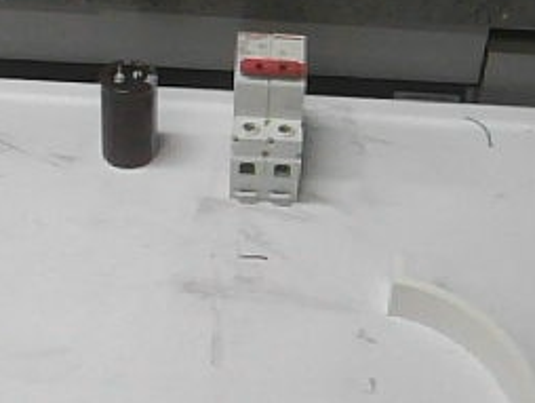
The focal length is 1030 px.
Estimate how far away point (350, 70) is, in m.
0.612
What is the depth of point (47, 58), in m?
0.617
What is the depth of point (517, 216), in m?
0.532
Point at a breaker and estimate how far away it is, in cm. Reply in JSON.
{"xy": [270, 60], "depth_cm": 51.1}
